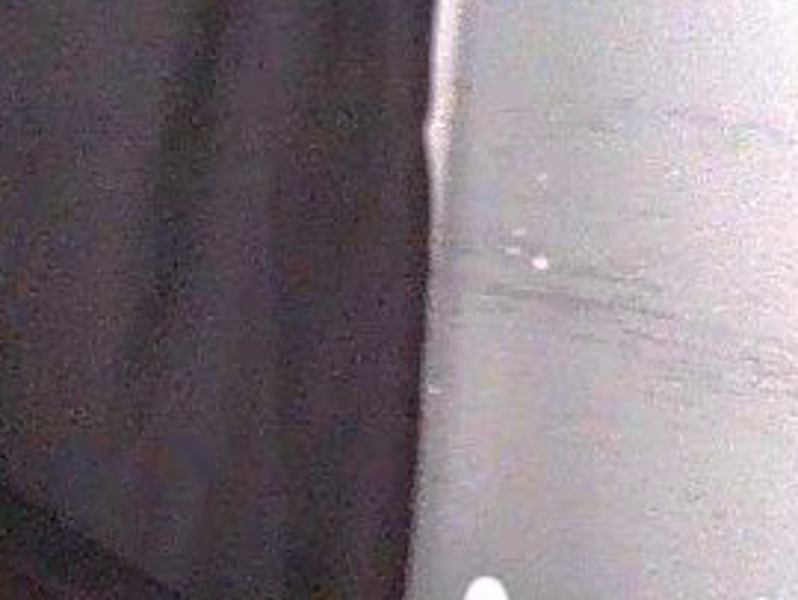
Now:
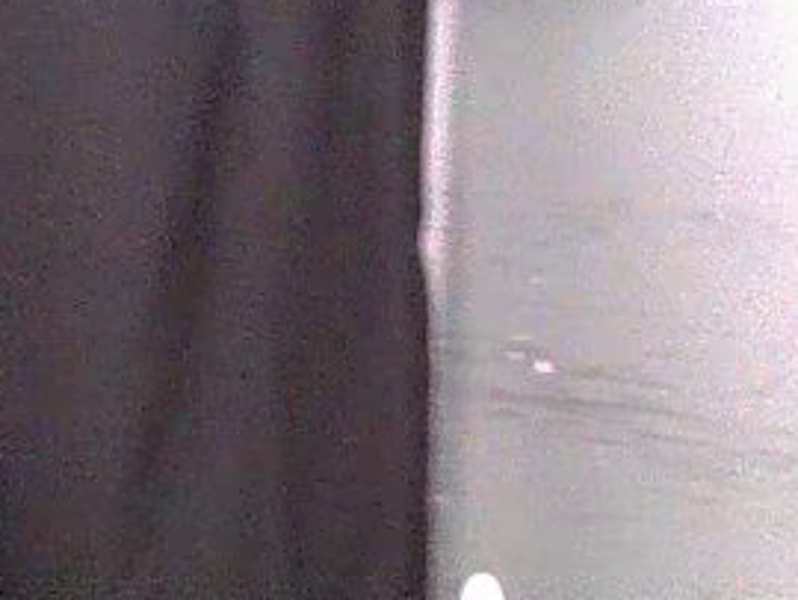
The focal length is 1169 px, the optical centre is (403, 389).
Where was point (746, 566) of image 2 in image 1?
[727, 468]
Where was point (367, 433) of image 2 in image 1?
[361, 320]
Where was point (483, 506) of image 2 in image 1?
[471, 399]
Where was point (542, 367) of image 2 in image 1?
[537, 263]
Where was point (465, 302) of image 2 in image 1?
[464, 194]
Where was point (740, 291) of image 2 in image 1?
[741, 196]
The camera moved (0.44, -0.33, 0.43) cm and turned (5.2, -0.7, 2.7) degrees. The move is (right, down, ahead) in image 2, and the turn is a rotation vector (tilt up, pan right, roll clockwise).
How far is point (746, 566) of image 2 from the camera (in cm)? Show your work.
Same point in image 1: (727, 468)
Lens distortion: small
Corrected for the turn = (727, 468) rotated by (-5.2, 0.7, -2.7) degrees = (752, 560)
Shift in x = 752 - 746 = 6 px, too small to triangulate
Estimated depth: about 71.6 cm
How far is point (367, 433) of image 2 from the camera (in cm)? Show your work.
Same point in image 1: (361, 320)
Lens distortion: small
Corrected for the turn = (361, 320) rotated by (-5.2, 0.7, -2.7) degrees = (375, 428)
Shift in x = 375 - 367 = 8 px, too small to triangulate
Estimated depth: about 83.7 cm
